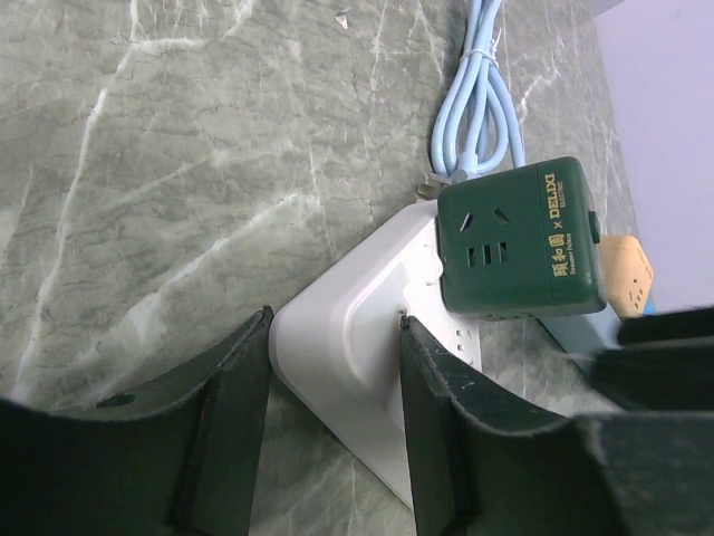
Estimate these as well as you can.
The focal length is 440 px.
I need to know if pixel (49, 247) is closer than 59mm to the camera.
No
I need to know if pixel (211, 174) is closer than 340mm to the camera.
Yes
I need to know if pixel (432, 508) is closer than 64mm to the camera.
No
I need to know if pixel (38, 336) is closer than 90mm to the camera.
No
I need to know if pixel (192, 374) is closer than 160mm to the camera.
Yes
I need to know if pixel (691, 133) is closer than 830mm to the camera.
Yes
